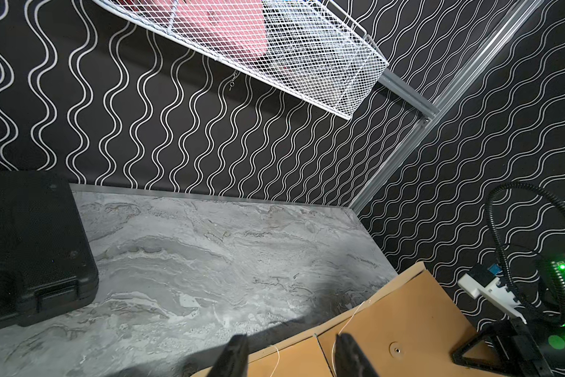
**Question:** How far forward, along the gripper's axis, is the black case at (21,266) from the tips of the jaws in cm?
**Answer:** ~14.4 cm.

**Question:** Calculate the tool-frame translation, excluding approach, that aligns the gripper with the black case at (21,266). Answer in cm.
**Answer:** Left 28.7 cm, down 7.9 cm.

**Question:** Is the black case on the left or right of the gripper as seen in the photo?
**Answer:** Left.

